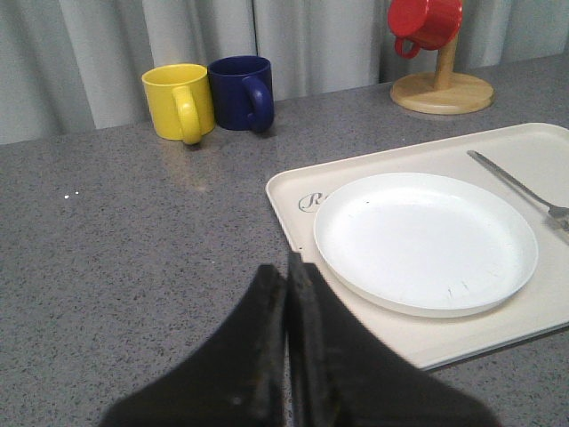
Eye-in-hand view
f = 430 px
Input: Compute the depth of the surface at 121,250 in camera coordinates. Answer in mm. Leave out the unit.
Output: 417
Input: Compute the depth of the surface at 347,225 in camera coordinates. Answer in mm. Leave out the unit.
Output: 424
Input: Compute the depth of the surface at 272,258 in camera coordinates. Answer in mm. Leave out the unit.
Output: 395
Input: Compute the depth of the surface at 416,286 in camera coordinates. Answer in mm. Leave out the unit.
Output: 353
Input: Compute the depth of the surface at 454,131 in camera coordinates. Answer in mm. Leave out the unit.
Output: 574
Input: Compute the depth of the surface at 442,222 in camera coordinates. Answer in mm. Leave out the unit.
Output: 417
